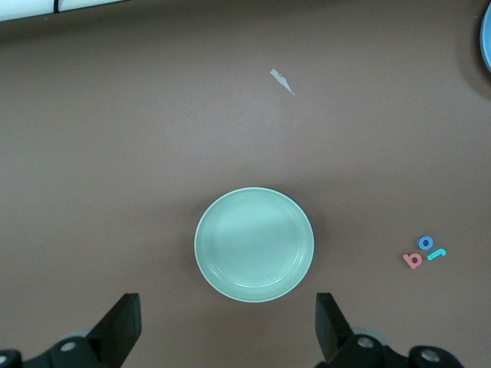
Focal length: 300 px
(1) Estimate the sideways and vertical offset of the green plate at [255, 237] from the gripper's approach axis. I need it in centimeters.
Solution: 2.2 cm right and 5.4 cm down
